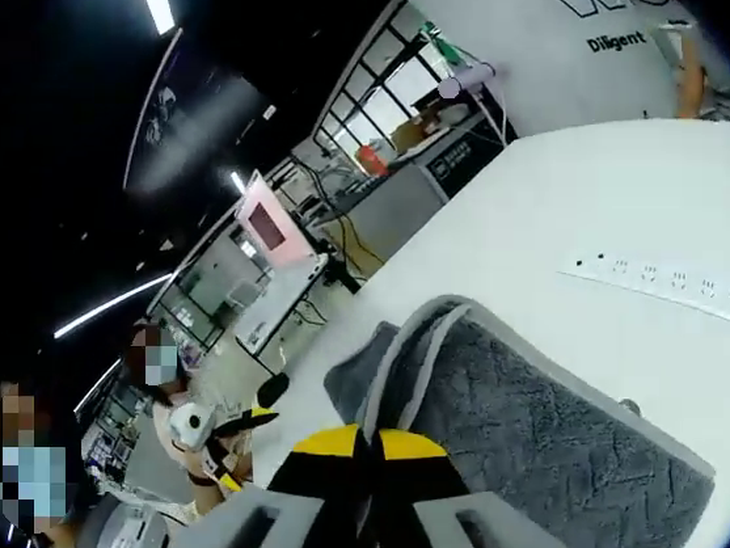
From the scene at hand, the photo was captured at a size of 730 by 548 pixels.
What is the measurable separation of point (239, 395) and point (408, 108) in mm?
4193

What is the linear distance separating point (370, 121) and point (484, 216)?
15.842ft

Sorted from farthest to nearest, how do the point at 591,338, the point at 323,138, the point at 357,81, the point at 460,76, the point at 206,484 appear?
the point at 323,138 > the point at 357,81 > the point at 460,76 > the point at 206,484 > the point at 591,338

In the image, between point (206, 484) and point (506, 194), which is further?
point (506, 194)

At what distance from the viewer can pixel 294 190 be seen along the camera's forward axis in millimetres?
5170

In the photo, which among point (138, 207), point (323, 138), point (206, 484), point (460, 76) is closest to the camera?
point (206, 484)

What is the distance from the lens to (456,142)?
1.995 m

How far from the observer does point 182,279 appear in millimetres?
5463

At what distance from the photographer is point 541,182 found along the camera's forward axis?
0.481 m

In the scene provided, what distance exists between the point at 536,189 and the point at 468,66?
6.041 ft

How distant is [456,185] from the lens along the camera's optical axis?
6.860 ft

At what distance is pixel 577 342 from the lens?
0.215 metres

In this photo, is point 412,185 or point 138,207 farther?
point 412,185

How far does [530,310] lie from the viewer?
29.5 cm

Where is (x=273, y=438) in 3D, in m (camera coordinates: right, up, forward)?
(-0.183, -0.320, 0.451)

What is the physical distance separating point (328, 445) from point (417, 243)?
0.634 m

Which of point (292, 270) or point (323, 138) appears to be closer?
point (292, 270)

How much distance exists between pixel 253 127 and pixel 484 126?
2.242m

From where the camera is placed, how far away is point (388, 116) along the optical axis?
13.471ft

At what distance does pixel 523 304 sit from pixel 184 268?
670.7 cm

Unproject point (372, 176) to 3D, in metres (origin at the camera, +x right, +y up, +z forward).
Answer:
(0.063, 0.812, 2.189)

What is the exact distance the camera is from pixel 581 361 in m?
0.198

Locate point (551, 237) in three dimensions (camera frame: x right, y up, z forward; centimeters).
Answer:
(28.6, 6.1, 35.4)
